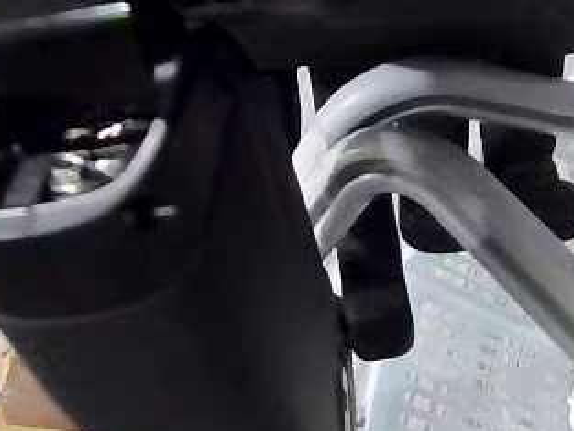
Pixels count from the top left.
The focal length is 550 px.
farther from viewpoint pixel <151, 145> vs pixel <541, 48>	Pixel <541, 48>.
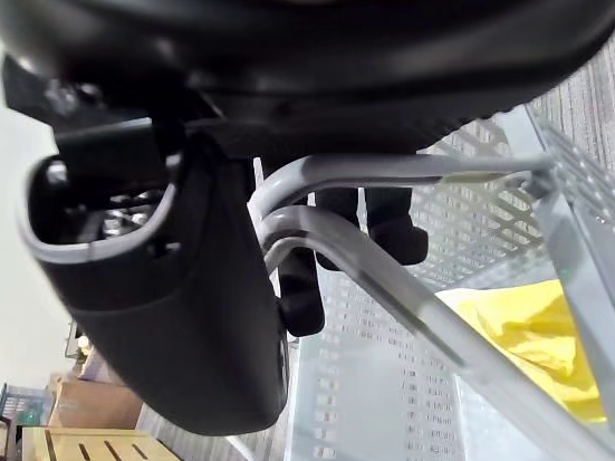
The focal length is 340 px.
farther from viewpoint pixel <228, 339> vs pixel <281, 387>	Pixel <281, 387>.
